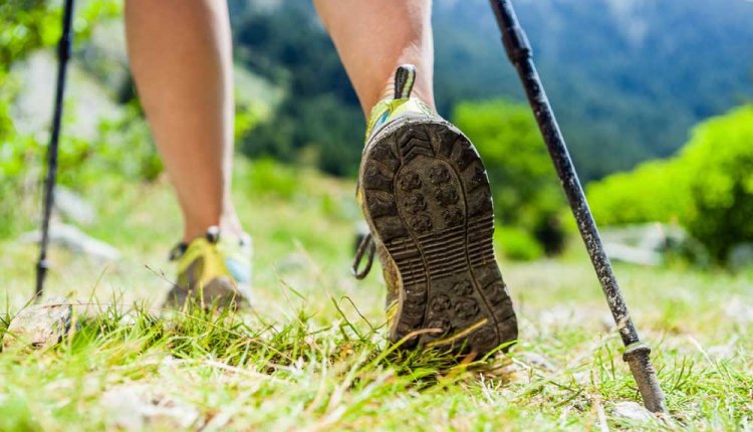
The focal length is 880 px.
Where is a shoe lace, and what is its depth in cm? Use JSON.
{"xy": [359, 257], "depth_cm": 82.2}
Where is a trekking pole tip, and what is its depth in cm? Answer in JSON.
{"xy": [646, 378], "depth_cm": 66.6}
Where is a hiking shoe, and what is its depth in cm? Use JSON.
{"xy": [432, 228], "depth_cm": 70.9}
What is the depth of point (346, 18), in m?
0.797
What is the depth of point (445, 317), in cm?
72.0
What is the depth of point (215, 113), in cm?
96.0
